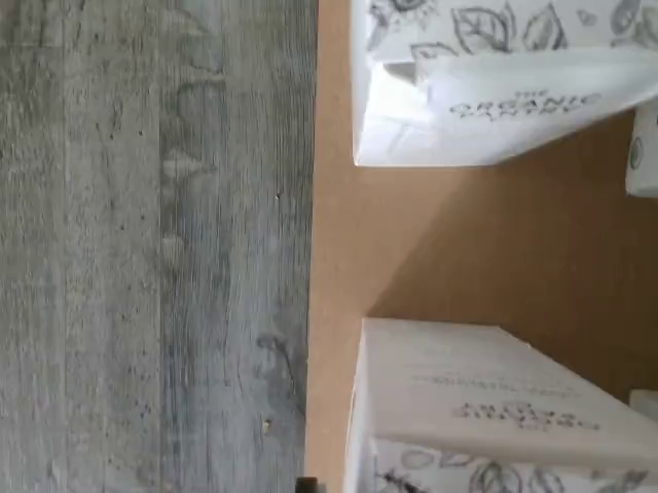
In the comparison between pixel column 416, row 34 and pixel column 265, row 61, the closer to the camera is pixel column 416, row 34.
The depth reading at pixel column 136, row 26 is 35.7 cm.
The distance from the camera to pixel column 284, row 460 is 37.1 cm.
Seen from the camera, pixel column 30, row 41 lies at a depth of 35.6 cm.
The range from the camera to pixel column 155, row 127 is 36.0 cm.
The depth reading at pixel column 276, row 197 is 36.3 cm.
